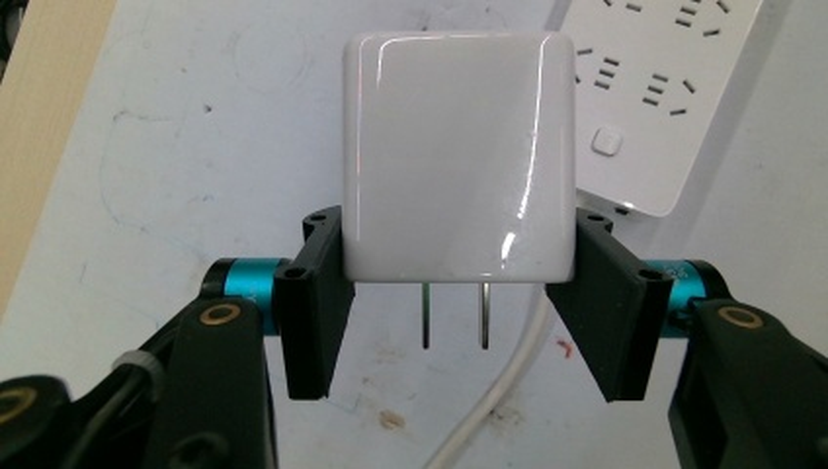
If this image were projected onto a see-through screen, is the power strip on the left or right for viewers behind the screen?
Left

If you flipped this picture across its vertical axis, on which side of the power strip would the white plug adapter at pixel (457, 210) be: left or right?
Right

